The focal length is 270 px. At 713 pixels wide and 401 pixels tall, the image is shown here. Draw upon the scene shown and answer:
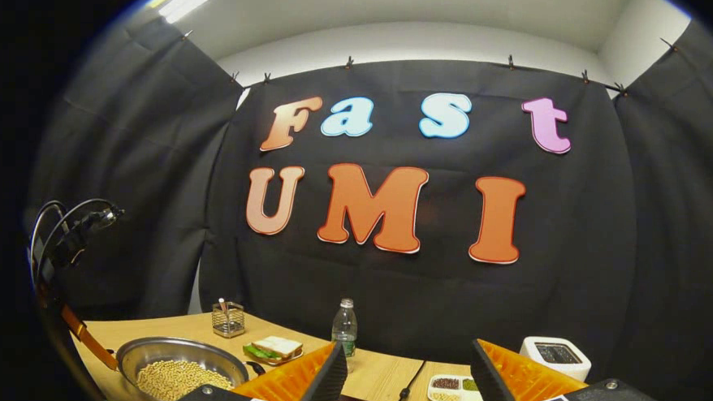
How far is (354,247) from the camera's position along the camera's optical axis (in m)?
0.82

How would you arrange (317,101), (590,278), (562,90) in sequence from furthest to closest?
1. (317,101)
2. (562,90)
3. (590,278)

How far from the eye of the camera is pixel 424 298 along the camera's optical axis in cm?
69.4

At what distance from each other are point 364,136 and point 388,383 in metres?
0.83

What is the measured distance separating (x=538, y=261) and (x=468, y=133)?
1.561 ft

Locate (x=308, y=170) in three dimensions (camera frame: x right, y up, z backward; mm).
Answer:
(-174, 125, -952)

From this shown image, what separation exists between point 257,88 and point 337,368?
4.763ft

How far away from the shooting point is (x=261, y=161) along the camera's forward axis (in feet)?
3.49

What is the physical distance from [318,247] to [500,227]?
57.1 centimetres

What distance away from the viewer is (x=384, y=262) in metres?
0.77

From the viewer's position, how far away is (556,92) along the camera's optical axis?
0.68 meters

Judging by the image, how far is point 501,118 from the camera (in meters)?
0.72

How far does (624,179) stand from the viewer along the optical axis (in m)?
0.53

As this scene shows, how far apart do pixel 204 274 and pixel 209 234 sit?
0.21m

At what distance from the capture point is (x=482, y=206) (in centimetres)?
69.0

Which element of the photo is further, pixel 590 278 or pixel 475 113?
pixel 475 113

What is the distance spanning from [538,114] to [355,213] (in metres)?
0.70

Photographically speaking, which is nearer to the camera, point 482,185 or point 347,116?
point 482,185

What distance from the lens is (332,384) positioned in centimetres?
9.3

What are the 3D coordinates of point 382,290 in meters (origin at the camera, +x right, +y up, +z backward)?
(0.075, -0.299, -0.751)

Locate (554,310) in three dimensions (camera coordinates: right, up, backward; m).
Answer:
(0.547, -0.327, -0.535)

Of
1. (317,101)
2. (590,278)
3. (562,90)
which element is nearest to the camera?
(590,278)

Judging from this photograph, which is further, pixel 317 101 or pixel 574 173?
pixel 317 101
